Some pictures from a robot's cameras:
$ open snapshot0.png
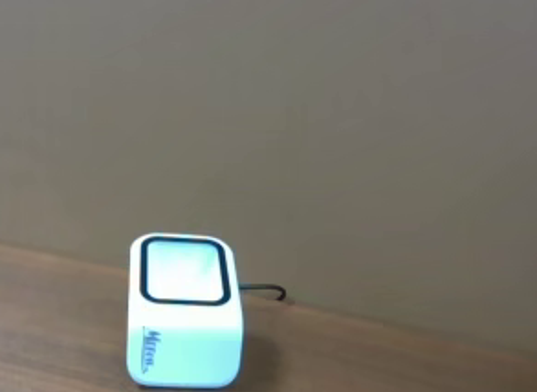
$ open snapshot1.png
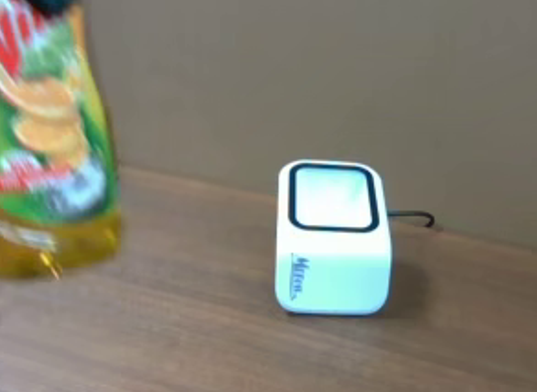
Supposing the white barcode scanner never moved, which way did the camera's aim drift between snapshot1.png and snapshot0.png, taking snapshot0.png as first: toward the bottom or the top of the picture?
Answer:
the bottom
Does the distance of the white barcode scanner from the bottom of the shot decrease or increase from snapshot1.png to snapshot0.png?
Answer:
decrease
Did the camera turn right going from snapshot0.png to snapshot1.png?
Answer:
no
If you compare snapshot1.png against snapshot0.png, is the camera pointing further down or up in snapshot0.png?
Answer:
up
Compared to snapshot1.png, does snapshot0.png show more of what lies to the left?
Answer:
no
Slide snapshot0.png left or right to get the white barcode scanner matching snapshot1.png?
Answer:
right
